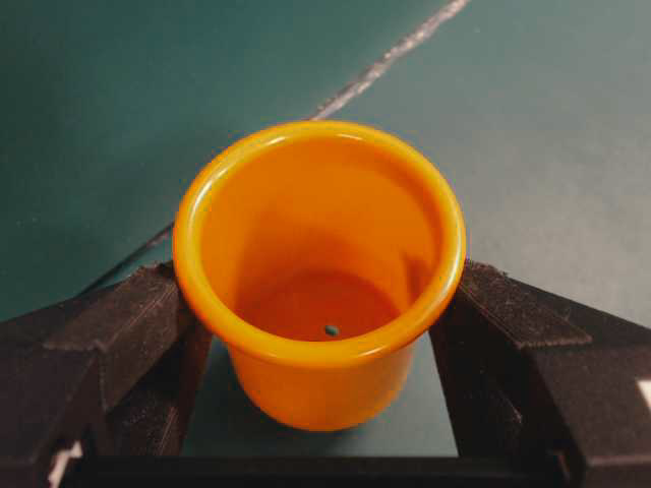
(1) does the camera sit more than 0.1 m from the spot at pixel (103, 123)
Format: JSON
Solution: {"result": true}
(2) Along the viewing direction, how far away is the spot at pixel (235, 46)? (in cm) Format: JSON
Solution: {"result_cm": 23}
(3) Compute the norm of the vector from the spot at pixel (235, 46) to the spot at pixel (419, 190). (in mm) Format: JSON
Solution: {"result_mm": 117}
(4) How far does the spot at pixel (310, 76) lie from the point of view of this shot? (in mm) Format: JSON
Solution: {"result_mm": 219}
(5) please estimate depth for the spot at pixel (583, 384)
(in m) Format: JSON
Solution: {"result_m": 0.08}
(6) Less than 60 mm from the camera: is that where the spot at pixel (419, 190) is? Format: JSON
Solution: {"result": false}
